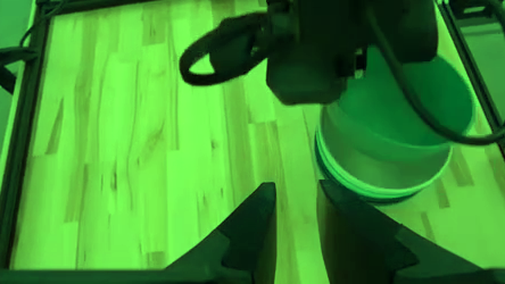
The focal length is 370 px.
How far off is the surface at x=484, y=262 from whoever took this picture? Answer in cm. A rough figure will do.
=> Approx. 47 cm.
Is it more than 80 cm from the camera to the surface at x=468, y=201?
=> Nope.
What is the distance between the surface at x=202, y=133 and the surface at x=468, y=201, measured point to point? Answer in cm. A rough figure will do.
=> Approx. 40 cm.
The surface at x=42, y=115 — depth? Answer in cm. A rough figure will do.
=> Approx. 63 cm.
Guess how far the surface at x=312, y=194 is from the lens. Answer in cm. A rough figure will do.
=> Approx. 53 cm.
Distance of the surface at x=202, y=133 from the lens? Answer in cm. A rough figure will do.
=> Approx. 59 cm.
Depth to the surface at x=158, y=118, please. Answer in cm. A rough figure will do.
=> Approx. 61 cm.
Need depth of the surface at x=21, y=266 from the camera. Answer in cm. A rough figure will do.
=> Approx. 53 cm.
